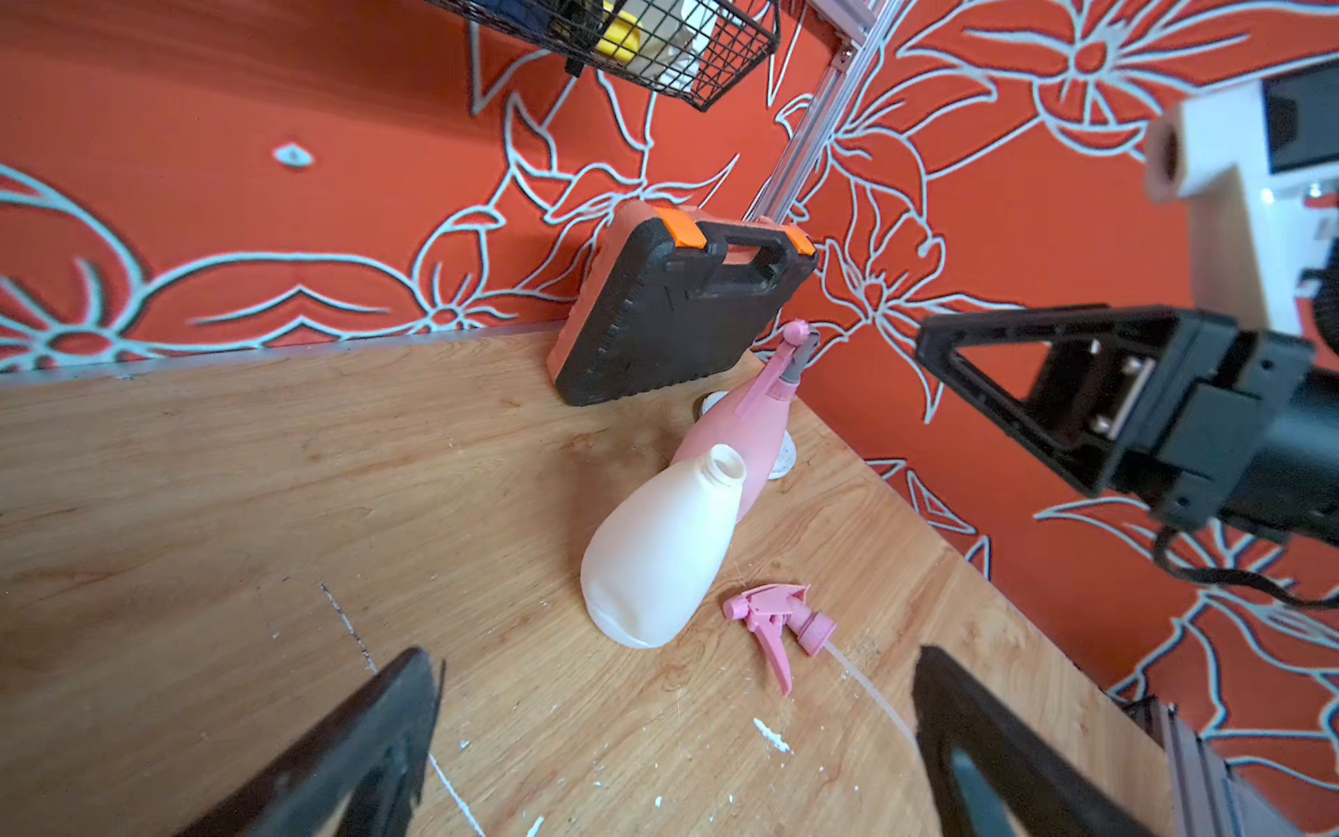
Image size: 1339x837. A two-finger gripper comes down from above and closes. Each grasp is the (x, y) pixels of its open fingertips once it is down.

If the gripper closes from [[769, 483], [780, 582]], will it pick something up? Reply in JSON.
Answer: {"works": false, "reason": "misses"}

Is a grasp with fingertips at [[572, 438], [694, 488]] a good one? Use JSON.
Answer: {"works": false, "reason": "finger_hits_object"}

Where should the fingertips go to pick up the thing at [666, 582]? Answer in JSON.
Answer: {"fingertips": [[648, 459], [753, 515]]}

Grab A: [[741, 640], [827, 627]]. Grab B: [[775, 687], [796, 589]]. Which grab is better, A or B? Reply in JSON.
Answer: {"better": "A", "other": "too_narrow"}

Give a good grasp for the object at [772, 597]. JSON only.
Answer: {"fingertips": [[759, 571], [819, 679]]}

